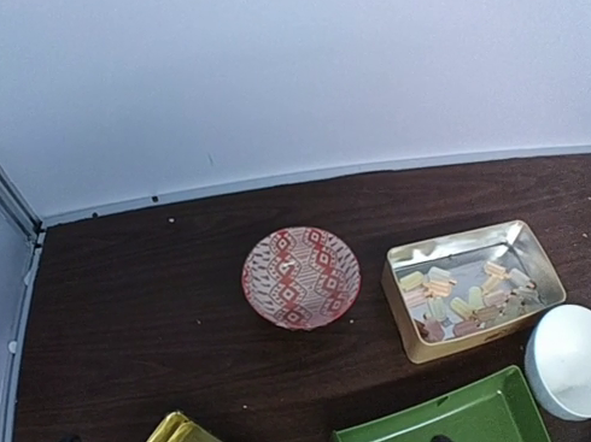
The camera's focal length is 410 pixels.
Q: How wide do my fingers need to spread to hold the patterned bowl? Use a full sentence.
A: Width-wise, the patterned bowl comes in at 11.8 cm.
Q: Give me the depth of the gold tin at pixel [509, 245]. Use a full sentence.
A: The photo places the gold tin at pixel [509, 245] at a depth of 43.7 cm.
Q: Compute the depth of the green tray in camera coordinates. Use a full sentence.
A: The green tray sits 33.7 cm from the camera.
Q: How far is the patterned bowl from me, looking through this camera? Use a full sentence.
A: The camera is separated from the patterned bowl by 45.1 cm.
